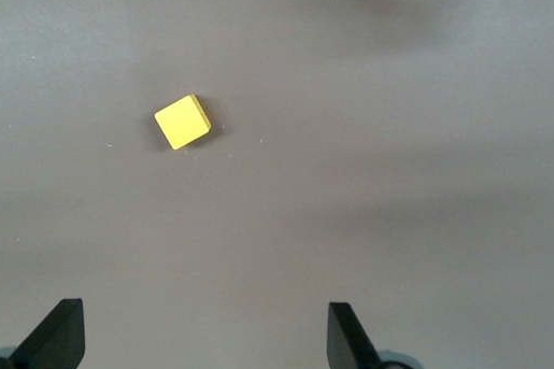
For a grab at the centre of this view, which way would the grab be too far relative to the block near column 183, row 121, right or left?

Right.

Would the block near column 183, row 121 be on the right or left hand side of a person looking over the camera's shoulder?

Left.

